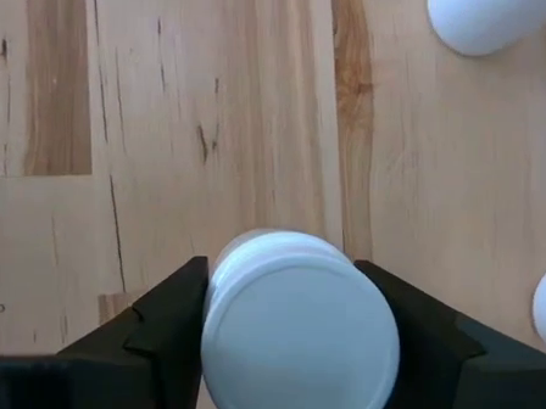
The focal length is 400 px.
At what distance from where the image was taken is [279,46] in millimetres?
153

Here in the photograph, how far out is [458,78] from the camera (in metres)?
0.169

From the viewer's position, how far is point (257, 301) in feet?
0.222

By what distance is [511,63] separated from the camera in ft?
0.573

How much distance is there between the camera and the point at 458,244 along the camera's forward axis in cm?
17.1

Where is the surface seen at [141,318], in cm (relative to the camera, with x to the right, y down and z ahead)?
(-2.4, 2.0, 6.9)

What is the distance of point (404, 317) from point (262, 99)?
0.328 ft

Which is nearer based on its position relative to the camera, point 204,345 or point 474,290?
point 204,345

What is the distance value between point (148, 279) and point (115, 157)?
45 millimetres

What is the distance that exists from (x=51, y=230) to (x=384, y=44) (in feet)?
0.476

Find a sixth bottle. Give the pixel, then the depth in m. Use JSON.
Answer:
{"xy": [299, 325], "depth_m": 0.069}

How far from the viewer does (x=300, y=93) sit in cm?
15.5

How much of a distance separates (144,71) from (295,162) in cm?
6.5

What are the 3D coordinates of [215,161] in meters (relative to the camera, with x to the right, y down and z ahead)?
(-0.022, -0.016, 0.145)

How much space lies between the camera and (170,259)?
140 millimetres

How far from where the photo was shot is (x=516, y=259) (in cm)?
17.4

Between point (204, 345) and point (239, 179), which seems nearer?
point (204, 345)

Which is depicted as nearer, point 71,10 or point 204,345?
point 204,345
